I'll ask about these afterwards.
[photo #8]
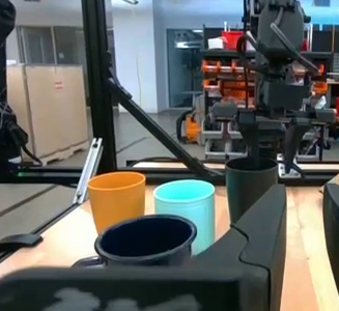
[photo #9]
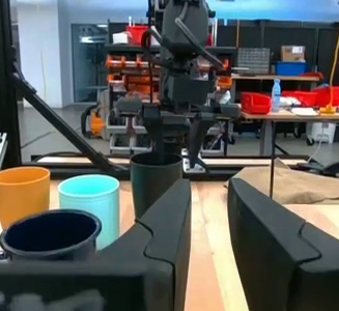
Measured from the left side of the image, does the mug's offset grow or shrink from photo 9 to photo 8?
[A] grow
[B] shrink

A

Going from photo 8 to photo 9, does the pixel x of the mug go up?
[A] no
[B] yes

A

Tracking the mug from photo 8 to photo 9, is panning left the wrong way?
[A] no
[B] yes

A

